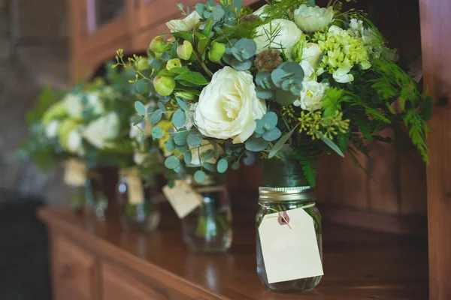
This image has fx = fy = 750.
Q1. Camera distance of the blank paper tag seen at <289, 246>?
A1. 0.910 m

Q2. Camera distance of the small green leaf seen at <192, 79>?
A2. 0.878 m

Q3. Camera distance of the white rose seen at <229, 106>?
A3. 0.855 m

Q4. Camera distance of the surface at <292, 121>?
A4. 0.899 m

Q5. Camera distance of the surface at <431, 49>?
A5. 0.825 m

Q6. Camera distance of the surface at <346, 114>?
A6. 0.885 m

